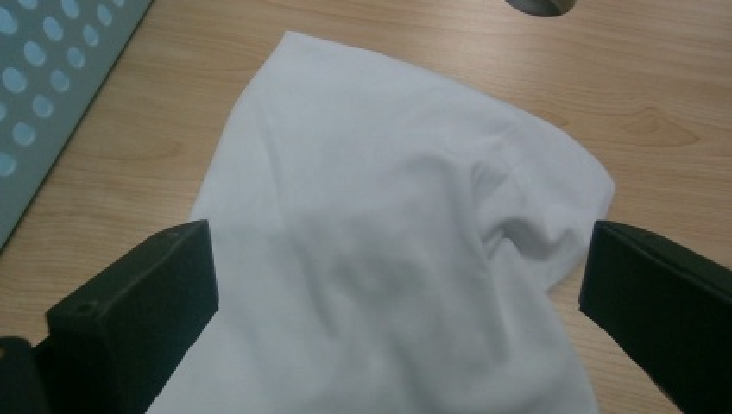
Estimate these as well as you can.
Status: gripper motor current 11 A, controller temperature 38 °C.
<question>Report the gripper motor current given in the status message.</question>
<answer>11 A</answer>
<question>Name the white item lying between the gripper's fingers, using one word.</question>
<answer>Cloth</answer>
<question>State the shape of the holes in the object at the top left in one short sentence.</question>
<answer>The holes are round or oval.</answer>
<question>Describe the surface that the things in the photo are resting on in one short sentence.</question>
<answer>They are resting on a light brown surface with a wood grain pattern.</answer>
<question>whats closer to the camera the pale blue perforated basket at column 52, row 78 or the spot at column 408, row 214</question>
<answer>The spot at column 408, row 214 sits closer.</answer>
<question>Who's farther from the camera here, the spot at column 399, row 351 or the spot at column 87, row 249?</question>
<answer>The spot at column 87, row 249 is farther.</answer>
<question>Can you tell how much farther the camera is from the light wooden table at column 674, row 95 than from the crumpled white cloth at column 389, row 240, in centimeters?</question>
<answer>Roughly 7.1 centimetres farther from the camera.</answer>
